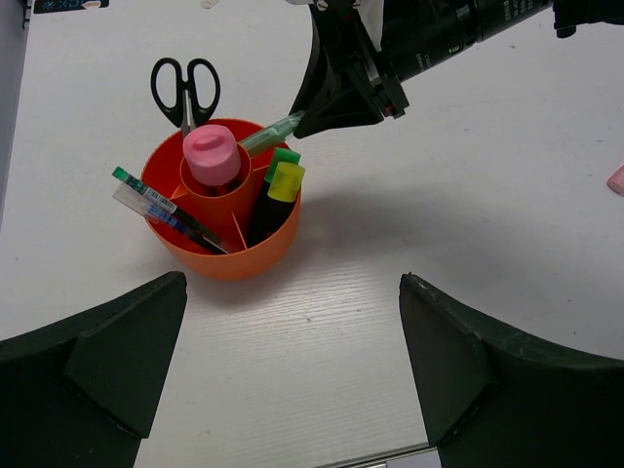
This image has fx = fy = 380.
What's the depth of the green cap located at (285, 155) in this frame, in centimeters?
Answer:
34.5 centimeters
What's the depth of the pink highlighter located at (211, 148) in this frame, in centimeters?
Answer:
29.8 centimeters
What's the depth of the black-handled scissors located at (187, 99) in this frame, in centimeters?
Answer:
36.3 centimeters
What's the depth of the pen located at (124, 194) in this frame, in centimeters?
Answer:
32.2 centimeters
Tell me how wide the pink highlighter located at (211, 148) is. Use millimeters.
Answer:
41 millimeters
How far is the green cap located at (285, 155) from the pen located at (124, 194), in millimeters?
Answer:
142 millimeters
